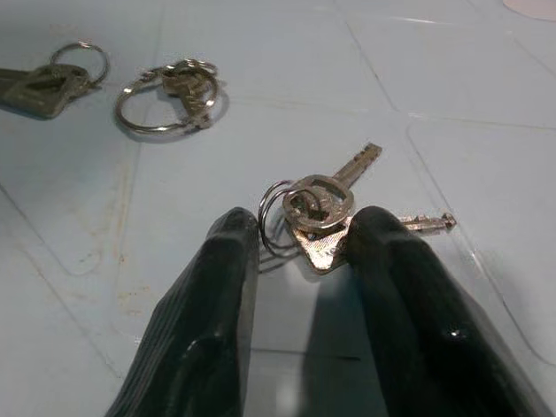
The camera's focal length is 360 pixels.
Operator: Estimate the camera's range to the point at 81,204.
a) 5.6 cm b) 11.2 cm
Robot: b) 11.2 cm
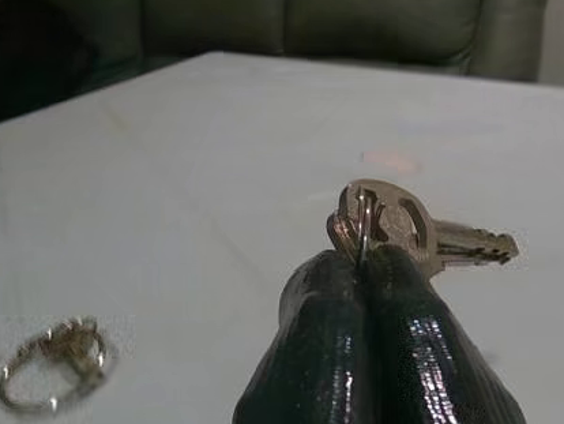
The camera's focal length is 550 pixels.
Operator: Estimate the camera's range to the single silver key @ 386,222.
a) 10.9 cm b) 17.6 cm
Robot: a) 10.9 cm
